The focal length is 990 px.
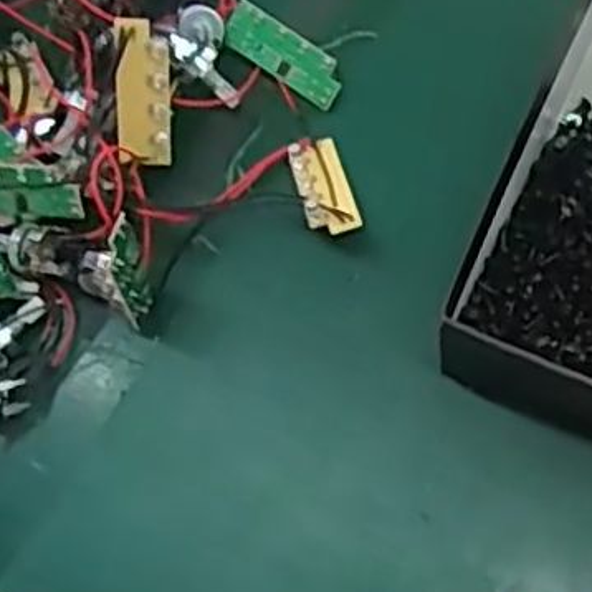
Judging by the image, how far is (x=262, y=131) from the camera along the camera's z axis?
0.374m

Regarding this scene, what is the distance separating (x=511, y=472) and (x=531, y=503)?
0.040 ft

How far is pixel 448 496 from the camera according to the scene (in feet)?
1.040

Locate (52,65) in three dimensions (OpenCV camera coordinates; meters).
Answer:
(-0.089, -0.085, 0.388)

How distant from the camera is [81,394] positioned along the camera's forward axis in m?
0.352

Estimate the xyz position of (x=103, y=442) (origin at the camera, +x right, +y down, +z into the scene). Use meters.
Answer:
(-0.064, 0.050, 0.343)

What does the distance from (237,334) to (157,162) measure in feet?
0.215

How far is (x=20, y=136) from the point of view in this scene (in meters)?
0.366

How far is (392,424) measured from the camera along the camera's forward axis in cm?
33.0

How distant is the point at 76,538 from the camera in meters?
0.331

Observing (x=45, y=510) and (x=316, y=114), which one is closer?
(x=45, y=510)

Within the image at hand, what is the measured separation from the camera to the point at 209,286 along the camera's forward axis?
1.173 ft

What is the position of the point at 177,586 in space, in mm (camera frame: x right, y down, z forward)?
(-38, 94, 323)

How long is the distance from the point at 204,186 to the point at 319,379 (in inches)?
3.28

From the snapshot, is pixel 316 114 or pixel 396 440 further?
pixel 316 114

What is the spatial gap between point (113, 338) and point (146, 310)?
1.9 centimetres

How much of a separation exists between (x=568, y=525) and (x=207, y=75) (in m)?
0.198

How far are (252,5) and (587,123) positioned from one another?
5.13 inches

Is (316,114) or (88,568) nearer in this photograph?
(88,568)

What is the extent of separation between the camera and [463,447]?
322mm

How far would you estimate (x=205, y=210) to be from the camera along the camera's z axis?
0.364 meters
